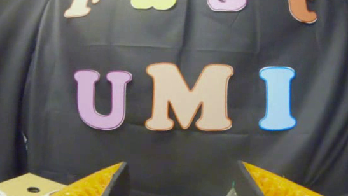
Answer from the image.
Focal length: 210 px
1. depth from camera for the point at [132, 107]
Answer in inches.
Somewhere near 34.1 in.
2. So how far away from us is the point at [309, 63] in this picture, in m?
Looks like 0.737 m.
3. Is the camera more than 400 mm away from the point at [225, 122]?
Yes.
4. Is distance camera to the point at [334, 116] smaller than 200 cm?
Yes.
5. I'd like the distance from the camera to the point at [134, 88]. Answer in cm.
Depth: 86.5 cm.
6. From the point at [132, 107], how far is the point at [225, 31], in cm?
About 52.9 cm apart.
